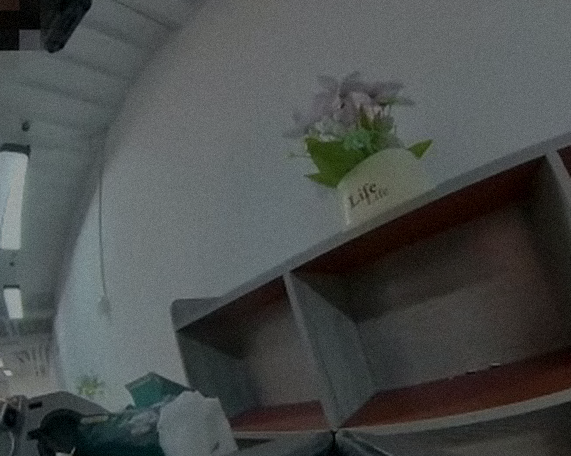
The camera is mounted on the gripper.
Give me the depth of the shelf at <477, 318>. About 27.4 cm.
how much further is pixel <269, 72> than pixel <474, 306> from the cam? About 38.1 cm.
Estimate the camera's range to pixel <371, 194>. About 28.6 cm.
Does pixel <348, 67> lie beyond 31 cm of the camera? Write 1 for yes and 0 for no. 1
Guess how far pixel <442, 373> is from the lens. About 28.2 cm.
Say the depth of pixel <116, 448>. About 16.9 cm.
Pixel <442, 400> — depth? About 21.1 cm.
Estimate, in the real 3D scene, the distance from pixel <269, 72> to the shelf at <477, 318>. About 69.8 cm.
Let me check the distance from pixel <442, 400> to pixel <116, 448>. About 33.7 cm.
